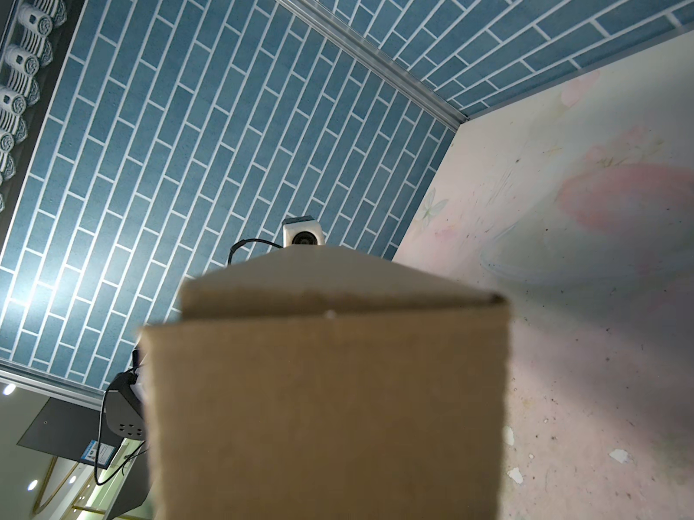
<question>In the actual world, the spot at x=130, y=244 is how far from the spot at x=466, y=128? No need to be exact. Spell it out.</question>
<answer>eight hundred forty-three millimetres</answer>
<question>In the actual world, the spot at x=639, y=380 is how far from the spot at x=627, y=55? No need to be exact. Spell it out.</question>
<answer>four hundred eighteen millimetres</answer>
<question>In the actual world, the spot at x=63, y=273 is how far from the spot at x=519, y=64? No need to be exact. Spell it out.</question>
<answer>one thousand fifty millimetres</answer>
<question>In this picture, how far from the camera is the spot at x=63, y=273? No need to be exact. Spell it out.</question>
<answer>six hundred sixty-eight millimetres</answer>
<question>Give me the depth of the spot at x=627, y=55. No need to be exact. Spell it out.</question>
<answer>four hundred twenty-three millimetres</answer>
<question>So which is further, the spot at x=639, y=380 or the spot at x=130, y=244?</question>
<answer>the spot at x=130, y=244</answer>
